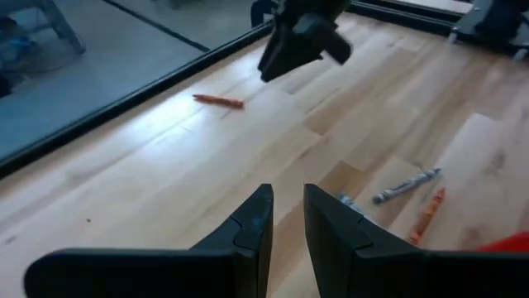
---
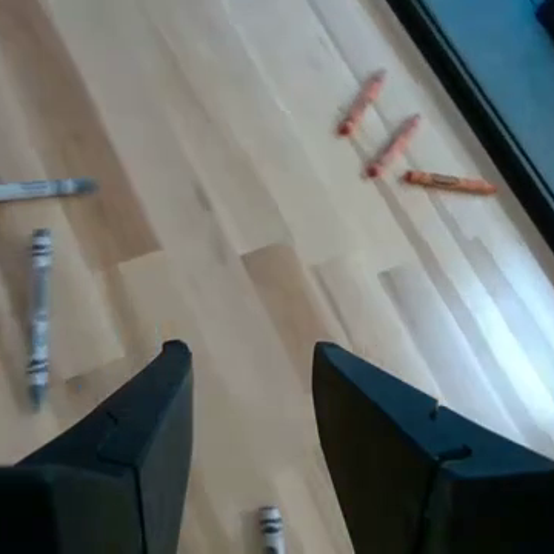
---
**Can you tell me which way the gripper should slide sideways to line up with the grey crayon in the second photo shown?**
left

